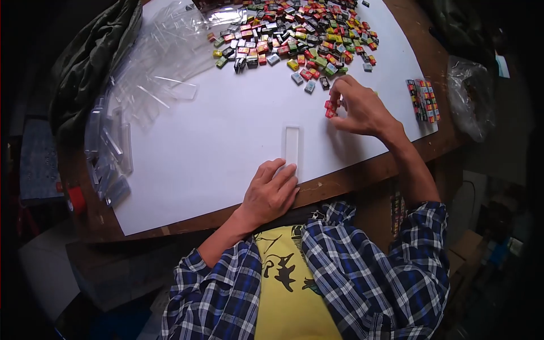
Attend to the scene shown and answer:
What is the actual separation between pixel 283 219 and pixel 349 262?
17.9 cm

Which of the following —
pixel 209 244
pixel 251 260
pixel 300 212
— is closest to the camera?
pixel 251 260

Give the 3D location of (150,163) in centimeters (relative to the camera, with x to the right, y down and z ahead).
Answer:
(-31.0, -2.2, 36.5)

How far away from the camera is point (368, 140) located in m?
0.370

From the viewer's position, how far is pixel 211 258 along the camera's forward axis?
1.028ft

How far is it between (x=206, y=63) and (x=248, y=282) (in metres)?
0.439

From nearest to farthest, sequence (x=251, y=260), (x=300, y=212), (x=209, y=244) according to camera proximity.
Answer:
(x=251, y=260)
(x=209, y=244)
(x=300, y=212)

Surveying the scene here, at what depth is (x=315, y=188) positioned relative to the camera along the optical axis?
38.7cm

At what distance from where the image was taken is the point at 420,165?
240 millimetres

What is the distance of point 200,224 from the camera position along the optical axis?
0.389 metres

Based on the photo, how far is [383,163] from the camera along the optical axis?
15.10 inches

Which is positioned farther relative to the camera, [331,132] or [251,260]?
[331,132]

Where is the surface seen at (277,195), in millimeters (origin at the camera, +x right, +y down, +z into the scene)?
(7, 41, 317)

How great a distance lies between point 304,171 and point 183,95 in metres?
0.331

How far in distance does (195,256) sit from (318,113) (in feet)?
1.328

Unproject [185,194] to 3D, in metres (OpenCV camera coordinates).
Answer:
(-0.209, 0.052, 0.377)

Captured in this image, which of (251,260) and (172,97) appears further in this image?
(172,97)

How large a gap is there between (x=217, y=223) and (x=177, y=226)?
116 millimetres

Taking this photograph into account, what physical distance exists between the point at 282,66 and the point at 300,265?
1.285ft

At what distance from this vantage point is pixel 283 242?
0.286 m

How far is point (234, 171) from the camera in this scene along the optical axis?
37.5 cm

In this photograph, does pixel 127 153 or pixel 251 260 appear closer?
pixel 251 260

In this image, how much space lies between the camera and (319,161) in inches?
14.51
